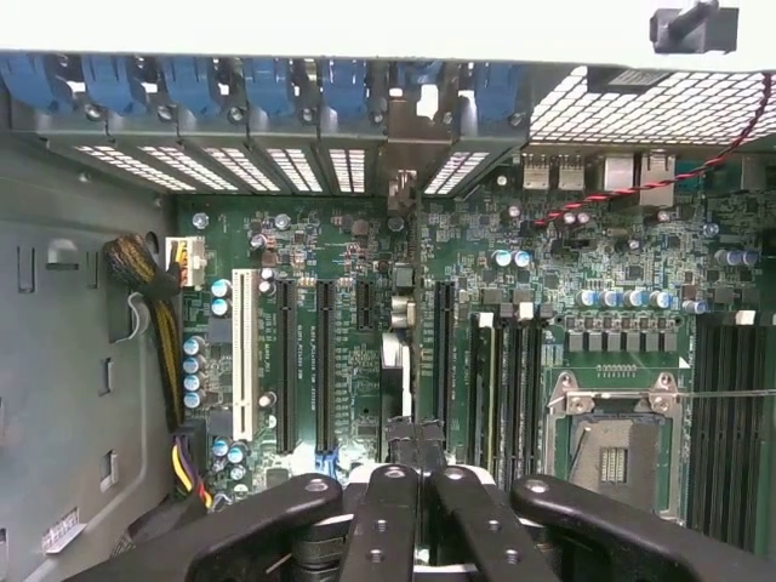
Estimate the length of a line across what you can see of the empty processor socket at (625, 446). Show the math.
Actual size ≈ 7.9 cm
Endpoints: (546, 427), (680, 460)
Size in pixels = √((680 − 546)² + (460 − 427)²) = 138 px
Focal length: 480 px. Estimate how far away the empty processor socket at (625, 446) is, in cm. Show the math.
Distance from the camera = focal length × actual size / size in pixels = 480 × 7.9 / 138 = 27.5 cm
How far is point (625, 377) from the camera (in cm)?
25.7
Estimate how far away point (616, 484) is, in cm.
25.9
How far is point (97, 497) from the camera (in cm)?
18.3
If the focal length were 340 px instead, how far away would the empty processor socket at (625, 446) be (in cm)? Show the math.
Distance from the camera = focal length × actual size / size in pixels = 340 × 7.9 / 138 = 19.5 cm
